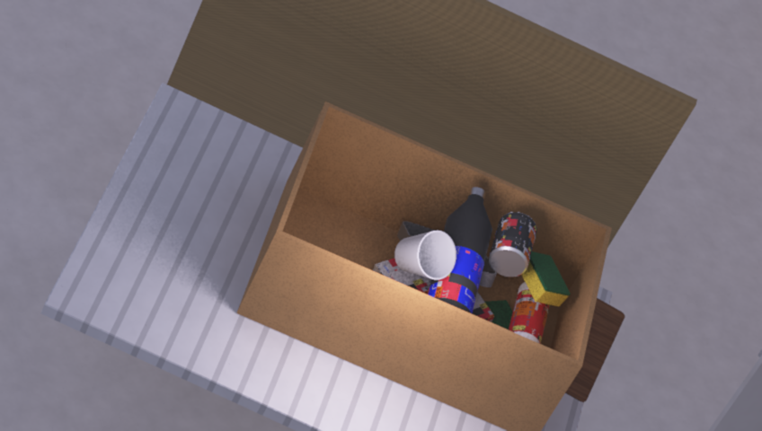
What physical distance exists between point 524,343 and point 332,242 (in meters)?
0.507

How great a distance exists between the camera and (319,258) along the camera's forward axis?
4.502 meters

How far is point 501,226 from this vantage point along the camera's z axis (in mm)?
4746

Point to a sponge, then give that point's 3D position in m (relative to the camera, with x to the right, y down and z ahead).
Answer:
(544, 280), at (0.308, 0.123, 4.753)

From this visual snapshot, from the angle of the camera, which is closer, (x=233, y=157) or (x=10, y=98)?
(x=233, y=157)

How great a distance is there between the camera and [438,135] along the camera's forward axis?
537.7 cm

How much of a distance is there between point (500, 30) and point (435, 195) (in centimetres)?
48.1

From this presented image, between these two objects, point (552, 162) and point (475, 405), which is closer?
point (475, 405)

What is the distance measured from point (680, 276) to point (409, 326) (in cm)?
206.0

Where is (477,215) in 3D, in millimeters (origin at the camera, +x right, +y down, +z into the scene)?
(180, -1, 4695)

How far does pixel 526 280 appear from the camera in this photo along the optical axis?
15.684 ft

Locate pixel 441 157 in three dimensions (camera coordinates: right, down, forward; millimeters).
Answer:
(115, -110, 4804)

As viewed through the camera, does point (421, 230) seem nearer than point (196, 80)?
Yes

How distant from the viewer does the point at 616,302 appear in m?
6.326

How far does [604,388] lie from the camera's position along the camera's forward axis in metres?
6.087

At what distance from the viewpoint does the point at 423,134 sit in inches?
212.01

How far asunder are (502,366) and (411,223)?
0.413 m

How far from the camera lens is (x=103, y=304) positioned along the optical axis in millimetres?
4522
